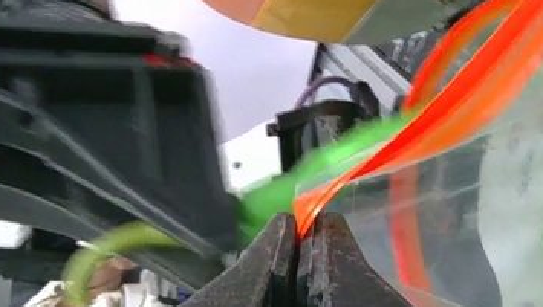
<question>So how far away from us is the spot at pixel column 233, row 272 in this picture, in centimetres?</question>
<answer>10.6</answer>
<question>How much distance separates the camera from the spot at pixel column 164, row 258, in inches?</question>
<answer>9.0</answer>
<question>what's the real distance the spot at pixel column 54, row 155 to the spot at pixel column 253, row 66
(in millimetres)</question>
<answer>617</answer>
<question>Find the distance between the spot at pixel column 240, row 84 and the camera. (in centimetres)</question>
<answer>84.3</answer>
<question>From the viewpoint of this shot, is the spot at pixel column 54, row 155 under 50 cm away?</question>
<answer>Yes.</answer>
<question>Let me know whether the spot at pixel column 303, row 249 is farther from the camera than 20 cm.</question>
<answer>No.</answer>
